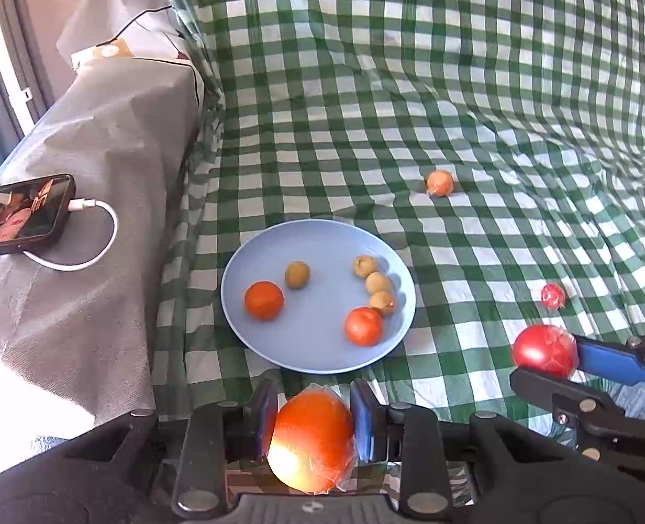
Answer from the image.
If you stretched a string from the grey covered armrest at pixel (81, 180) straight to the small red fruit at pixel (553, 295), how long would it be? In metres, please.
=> The grey covered armrest at pixel (81, 180) and the small red fruit at pixel (553, 295) sit about 0.515 metres from each other.
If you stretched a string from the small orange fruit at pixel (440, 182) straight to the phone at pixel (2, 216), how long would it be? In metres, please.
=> The small orange fruit at pixel (440, 182) and the phone at pixel (2, 216) sit about 0.524 metres from each other.
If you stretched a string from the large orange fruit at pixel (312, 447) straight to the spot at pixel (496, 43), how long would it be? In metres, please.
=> The large orange fruit at pixel (312, 447) and the spot at pixel (496, 43) sit about 0.825 metres from each other.
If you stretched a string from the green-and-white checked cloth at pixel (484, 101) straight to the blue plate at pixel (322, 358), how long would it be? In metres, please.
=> The green-and-white checked cloth at pixel (484, 101) and the blue plate at pixel (322, 358) sit about 0.628 metres from each other.
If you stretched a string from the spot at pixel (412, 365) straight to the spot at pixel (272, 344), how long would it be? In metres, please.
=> The spot at pixel (412, 365) and the spot at pixel (272, 344) sit about 0.138 metres from each other.
